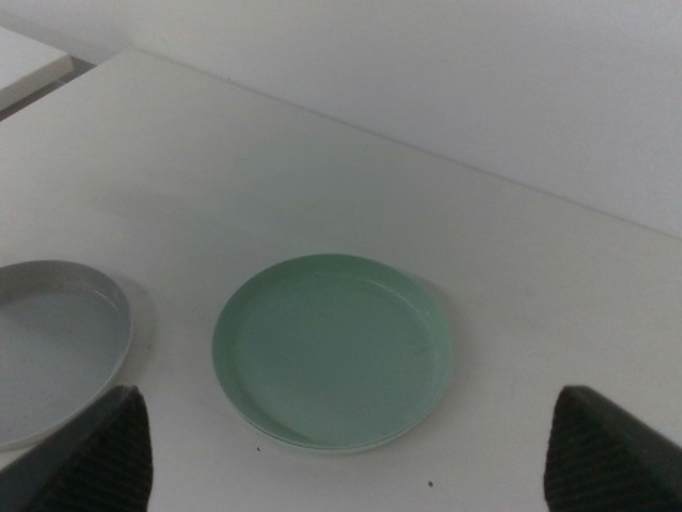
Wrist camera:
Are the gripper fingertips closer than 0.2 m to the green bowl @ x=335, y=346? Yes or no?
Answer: No
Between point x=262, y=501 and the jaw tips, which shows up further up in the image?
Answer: The jaw tips
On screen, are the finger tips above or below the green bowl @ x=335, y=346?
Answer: Below
